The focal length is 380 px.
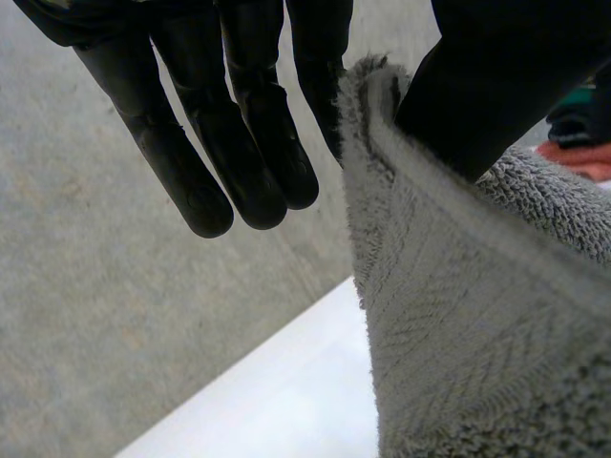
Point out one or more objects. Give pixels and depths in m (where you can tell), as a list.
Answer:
- orange-red cloth [573, 157]: 0.618 m
- towel [477, 315]

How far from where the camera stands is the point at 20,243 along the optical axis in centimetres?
56.9

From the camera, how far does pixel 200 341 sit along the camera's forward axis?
68.0 centimetres

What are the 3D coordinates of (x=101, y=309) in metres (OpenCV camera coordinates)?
(-0.339, 0.128, 0.616)

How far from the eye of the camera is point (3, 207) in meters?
0.558

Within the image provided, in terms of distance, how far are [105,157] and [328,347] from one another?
47.8 centimetres

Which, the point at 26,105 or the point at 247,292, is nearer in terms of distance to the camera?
the point at 26,105

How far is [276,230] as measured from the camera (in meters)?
0.726

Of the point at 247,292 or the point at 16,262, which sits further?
the point at 247,292

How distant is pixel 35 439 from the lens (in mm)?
586

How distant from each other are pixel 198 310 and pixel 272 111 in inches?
23.52

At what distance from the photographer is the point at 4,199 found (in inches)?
21.97

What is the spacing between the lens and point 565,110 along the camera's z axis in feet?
2.034

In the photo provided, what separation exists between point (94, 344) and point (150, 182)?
284 mm

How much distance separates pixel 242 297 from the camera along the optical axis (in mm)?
705

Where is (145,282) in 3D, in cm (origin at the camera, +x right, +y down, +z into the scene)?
(-27.5, 8.7, 64.0)

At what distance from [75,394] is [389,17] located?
93.7 centimetres
